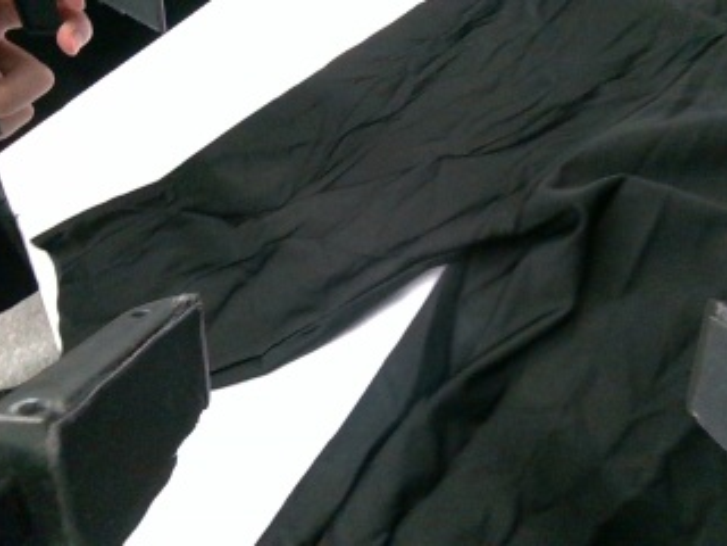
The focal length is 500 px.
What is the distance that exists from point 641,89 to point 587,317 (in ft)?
0.393

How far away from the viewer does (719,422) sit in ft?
0.250

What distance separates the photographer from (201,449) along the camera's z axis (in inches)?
8.50

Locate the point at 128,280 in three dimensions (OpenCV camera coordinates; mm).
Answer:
(-136, 5, 297)

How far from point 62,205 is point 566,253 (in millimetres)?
347

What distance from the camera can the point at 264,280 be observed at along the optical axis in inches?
10.04

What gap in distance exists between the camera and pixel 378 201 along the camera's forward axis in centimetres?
25.3

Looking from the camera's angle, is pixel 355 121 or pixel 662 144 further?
pixel 355 121

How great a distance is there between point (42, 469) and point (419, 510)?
0.137m

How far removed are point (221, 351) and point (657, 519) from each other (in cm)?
18.8

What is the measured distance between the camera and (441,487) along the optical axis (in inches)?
6.63

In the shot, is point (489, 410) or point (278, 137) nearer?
point (489, 410)

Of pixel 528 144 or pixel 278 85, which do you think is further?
pixel 278 85

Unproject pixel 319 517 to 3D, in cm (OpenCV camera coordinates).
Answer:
(-1.6, 8.8, 17.9)

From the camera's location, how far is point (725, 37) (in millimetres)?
218

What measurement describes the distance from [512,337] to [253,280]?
0.445 feet

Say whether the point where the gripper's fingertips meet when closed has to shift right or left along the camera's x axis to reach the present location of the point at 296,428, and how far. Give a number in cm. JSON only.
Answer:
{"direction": "left", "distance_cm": 4.3}

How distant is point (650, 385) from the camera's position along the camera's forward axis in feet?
0.517

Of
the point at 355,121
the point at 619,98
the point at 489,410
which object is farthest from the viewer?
the point at 355,121

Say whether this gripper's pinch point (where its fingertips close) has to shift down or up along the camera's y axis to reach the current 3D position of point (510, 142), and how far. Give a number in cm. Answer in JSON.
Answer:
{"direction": "up", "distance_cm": 7.0}

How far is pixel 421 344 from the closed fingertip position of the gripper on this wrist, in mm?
90

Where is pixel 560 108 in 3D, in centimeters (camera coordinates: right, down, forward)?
(9.6, -8.0, 23.4)

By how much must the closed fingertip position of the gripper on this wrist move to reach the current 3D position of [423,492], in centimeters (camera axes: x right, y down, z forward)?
(0.5, 6.9, 5.8)

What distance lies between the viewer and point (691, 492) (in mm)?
138

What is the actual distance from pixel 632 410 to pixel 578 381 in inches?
0.76

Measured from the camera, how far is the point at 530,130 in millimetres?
234

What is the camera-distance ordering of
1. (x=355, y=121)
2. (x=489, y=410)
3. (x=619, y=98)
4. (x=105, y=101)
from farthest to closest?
(x=105, y=101), (x=355, y=121), (x=619, y=98), (x=489, y=410)
